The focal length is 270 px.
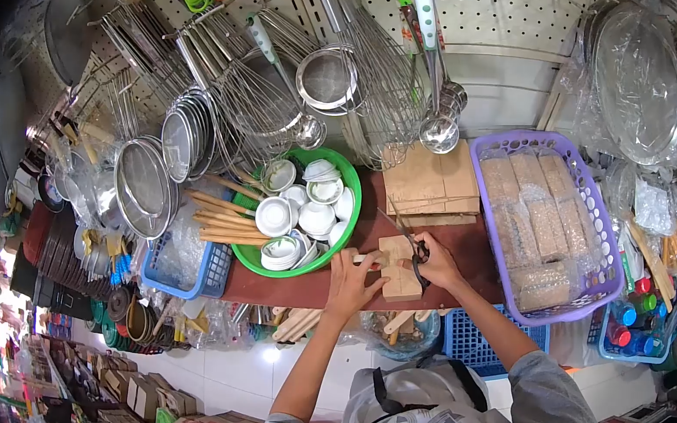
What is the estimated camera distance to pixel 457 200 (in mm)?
529

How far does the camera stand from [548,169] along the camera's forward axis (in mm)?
518

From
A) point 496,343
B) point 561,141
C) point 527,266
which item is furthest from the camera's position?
point 561,141

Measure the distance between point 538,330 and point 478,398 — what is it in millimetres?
676

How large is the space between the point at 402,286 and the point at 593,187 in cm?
53.2

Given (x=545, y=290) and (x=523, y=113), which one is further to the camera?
(x=523, y=113)

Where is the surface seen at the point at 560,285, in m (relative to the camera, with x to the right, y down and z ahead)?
(0.450, 0.148, 0.387)

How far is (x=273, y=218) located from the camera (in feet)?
1.920

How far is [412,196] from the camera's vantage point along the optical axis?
1.823 ft

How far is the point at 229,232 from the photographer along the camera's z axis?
589 millimetres

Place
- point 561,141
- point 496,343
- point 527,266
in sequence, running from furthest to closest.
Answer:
point 561,141 > point 527,266 > point 496,343

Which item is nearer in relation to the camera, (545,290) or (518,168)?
(545,290)

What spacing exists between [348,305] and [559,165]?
621mm

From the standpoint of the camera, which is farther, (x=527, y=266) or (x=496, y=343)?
(x=527, y=266)

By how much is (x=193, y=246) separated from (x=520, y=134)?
1.004m

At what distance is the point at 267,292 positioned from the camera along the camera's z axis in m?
0.680

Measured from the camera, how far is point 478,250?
0.603 metres

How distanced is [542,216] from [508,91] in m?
0.312

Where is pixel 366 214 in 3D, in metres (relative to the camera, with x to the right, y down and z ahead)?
(0.076, 0.008, 0.716)

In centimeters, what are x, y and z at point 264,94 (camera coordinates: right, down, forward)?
(-13.4, -20.7, 42.9)

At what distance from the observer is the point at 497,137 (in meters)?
0.581

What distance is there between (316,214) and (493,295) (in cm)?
46.1

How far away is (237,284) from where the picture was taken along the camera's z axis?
0.720 meters
